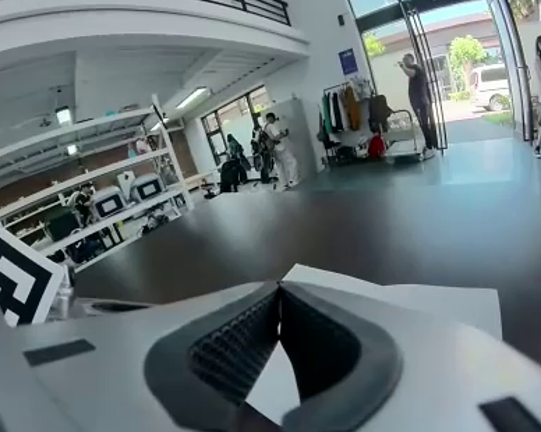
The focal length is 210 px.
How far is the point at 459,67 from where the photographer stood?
7.041 ft

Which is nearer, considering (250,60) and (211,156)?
(250,60)

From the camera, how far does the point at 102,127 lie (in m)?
1.528

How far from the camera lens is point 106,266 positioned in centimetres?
65.2

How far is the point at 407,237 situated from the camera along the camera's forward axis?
0.361 meters

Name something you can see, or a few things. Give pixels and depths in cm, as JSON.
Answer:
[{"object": "notebook", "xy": [442, 308], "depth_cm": 21.5}]

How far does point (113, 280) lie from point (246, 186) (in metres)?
5.070

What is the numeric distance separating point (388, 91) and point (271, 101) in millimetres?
2502

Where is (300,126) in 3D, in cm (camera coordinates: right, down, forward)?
(59.8, -178.5, 388.6)

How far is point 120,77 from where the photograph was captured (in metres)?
2.341

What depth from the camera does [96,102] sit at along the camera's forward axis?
2730mm

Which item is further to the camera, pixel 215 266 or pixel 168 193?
pixel 168 193

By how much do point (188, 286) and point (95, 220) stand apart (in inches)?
68.39

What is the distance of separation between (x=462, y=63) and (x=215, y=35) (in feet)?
12.756

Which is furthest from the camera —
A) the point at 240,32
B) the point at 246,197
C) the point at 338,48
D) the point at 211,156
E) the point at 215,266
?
the point at 211,156

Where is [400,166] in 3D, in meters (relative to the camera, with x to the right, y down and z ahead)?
(1.959, -0.690, 2.754)

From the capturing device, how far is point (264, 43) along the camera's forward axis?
242.7 cm

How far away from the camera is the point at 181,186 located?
192.0 cm
